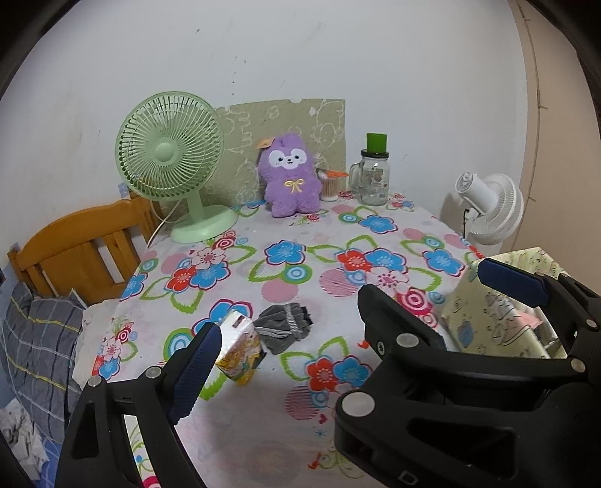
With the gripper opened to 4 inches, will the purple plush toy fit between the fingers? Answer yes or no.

no

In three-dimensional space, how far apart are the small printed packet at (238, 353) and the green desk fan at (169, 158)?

13.4 inches

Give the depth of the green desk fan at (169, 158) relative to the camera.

12.6 inches

